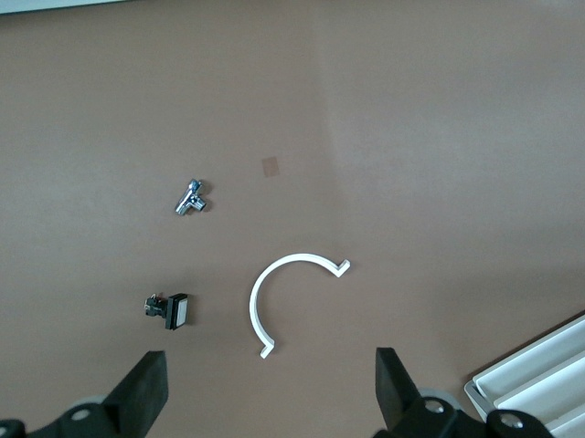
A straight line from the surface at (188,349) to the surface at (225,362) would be 2.5 inches long.
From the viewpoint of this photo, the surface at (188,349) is 22.4 inches away.
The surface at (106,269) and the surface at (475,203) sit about 23.4 inches from each other.
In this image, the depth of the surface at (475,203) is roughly 21.5 inches.
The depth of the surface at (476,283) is 21.7 inches.
